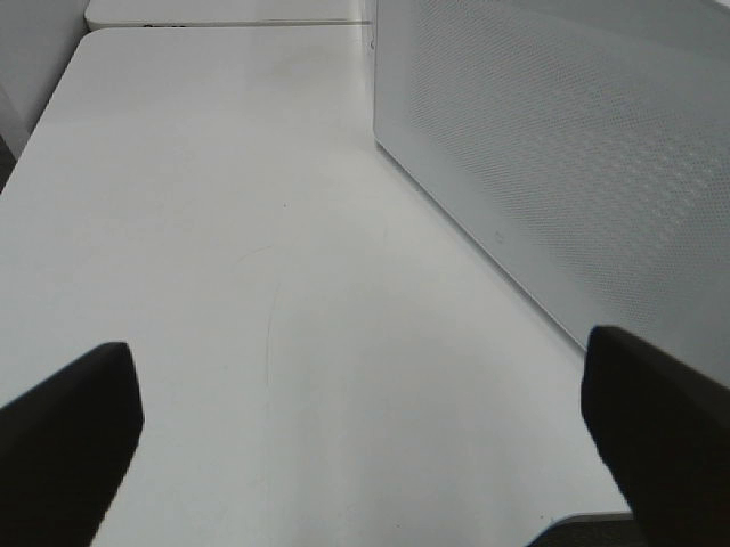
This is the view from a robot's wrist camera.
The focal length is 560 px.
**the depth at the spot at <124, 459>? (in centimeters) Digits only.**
11.5

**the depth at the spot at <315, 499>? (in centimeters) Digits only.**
34.2

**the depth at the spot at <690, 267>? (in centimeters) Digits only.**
29.4

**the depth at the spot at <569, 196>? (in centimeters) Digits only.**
35.0

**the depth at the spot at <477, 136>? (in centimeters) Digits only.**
40.7

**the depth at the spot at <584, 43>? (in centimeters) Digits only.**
29.6

